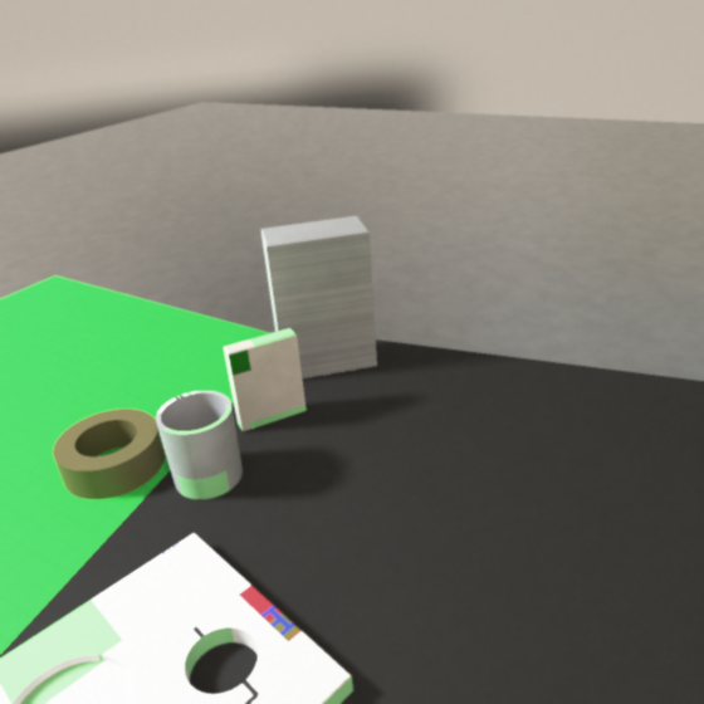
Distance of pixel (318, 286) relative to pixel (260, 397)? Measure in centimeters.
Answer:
approx. 7.6 centimetres
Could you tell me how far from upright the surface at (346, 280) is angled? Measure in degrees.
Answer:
approx. 0 deg
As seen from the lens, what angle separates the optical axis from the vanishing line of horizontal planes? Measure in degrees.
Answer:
approx. 30 deg
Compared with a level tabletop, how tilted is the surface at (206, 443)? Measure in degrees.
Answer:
approx. 89 deg
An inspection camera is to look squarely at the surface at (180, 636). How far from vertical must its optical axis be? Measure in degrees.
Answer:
approx. 0 deg
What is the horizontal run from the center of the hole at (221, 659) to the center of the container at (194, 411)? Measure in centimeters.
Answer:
approx. 11.7 centimetres
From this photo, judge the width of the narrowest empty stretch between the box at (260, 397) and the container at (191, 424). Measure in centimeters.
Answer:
approx. 2.0 centimetres
